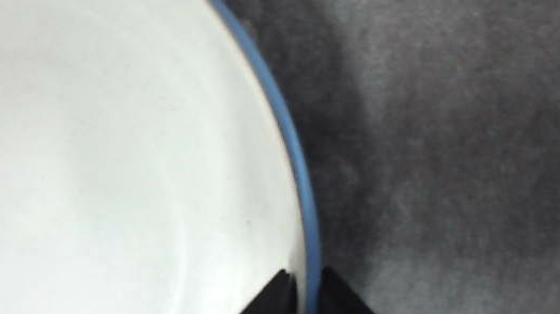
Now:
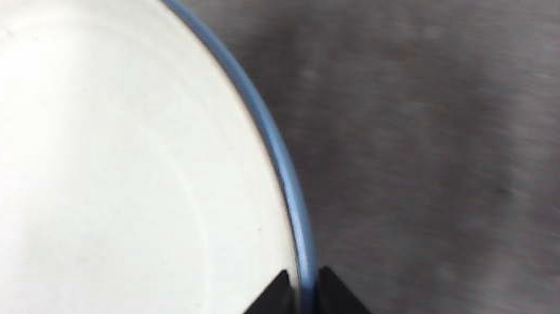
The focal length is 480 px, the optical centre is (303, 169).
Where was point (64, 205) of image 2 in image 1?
out of view
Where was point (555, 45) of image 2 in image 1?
out of view
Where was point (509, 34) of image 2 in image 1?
out of view
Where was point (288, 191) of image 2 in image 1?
moved
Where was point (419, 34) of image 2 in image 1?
out of view
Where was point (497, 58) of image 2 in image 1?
out of view
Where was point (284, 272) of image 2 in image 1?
on the gripper
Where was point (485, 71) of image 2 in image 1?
out of view
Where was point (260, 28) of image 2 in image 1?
out of view
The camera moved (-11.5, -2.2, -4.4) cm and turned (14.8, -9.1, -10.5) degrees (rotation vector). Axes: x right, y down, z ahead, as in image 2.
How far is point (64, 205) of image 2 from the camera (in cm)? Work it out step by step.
In image 1: out of view, so can't triangulate
Estimated depth ≈ 16.7 cm
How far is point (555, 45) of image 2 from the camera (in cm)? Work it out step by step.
In image 1: out of view, so can't triangulate
Estimated depth ≈ 22.0 cm
